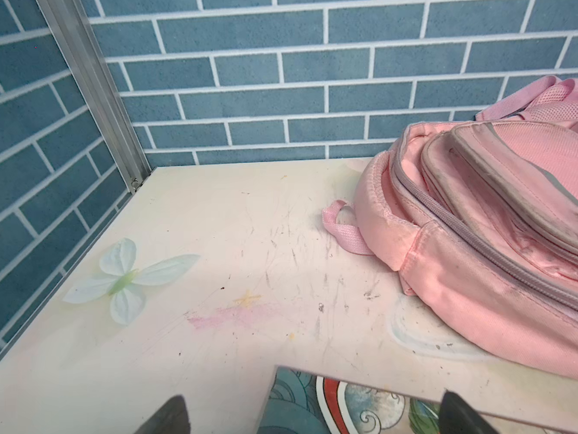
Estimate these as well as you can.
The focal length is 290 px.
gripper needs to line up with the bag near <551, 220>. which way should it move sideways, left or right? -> right
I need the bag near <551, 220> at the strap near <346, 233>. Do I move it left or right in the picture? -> left
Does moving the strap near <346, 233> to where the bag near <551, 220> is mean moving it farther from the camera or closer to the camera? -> closer
